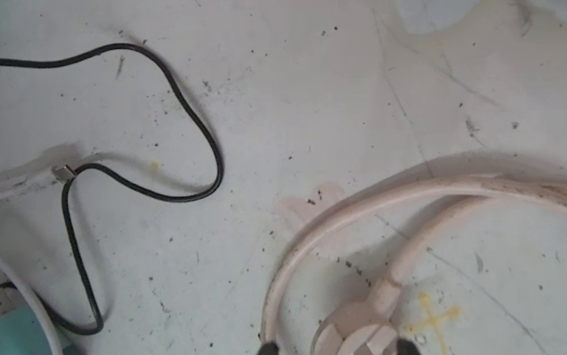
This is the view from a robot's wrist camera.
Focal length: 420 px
Input: What is the distance between the camera and the pink plug at pixel (349, 346) in cm? Tell me briefly.
Output: 16.8 centimetres from the camera.
Input: What is the distance between the camera and the point at (68, 231) in cm? Tell me briefly.
Output: 23.5 centimetres from the camera.
Input: What is the distance between the camera and the point at (71, 92) in cm? Tell me briefly.
Output: 23.3 centimetres from the camera.
Input: What is the distance between the camera and the point at (252, 17) in cm? Tell me briefly.
Output: 19.2 centimetres from the camera.
Input: What is the distance between the camera and the point at (251, 31) in cm? Tell me briefly.
Output: 19.3 centimetres from the camera.
Input: What is the distance between the camera and the point at (318, 25) in cm? Tell me briefly.
Output: 18.2 centimetres from the camera.
